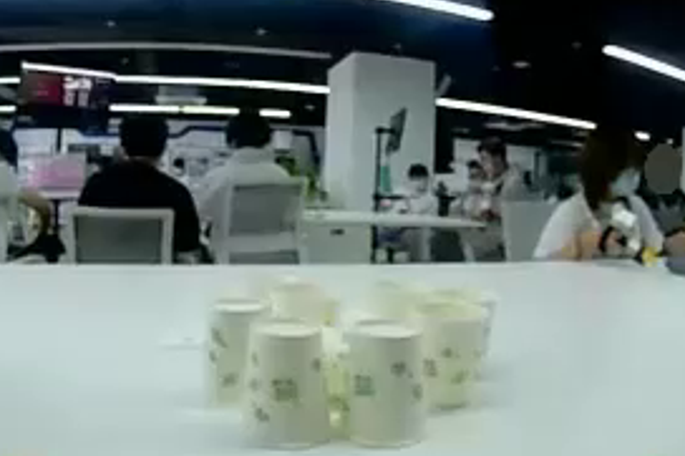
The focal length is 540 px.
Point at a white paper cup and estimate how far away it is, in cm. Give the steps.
Pixel: (290, 414)
Edges: (248, 384), (323, 384)
Span in pixels = 323 - 248 = 75 px
Real span ~ 5.4 cm
Depth = focal length * real span / span in pixels = 540 * 5.4 / 75 = 38.9 cm
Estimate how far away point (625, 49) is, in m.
4.33
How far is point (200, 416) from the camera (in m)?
0.40
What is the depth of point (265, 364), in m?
0.36
